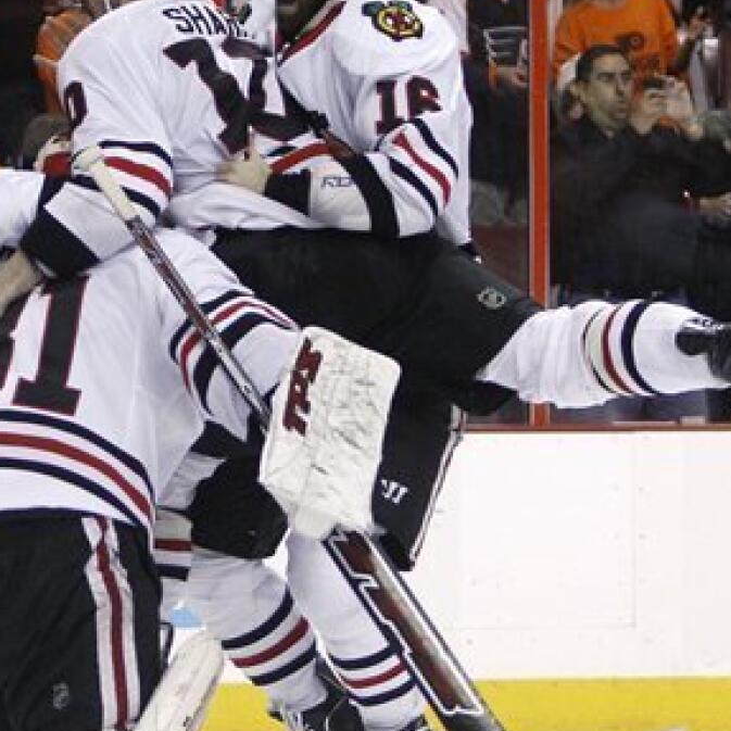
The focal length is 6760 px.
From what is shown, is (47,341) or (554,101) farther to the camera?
(554,101)

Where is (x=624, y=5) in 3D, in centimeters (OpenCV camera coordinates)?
(56, -78, 1468)

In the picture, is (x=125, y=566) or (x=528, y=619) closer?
(x=125, y=566)

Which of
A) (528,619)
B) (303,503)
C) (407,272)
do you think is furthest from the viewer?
(528,619)

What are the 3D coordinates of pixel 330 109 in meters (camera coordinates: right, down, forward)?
(-0.04, -0.33, 8.74)

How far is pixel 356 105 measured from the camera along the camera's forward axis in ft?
28.4

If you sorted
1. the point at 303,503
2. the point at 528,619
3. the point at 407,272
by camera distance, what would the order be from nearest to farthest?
the point at 303,503 < the point at 407,272 < the point at 528,619

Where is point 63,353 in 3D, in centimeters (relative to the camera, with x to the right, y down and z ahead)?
(-33, -1, 741)

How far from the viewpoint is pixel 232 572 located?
29.2 feet

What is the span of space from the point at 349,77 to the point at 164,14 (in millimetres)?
855

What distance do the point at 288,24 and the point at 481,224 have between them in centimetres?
550

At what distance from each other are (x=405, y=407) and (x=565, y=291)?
18.9 feet

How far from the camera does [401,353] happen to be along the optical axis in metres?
8.56

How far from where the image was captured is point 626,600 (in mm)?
13771

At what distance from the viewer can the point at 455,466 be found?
13714 millimetres

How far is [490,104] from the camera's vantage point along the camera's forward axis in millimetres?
14501

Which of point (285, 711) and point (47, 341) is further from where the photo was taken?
point (285, 711)

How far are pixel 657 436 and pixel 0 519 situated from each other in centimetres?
669

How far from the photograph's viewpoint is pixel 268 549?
8840mm

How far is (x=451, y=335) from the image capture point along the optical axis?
850 cm

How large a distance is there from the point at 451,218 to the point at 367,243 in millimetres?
299

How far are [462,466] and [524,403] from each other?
1.22ft

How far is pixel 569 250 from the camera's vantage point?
14.5 m
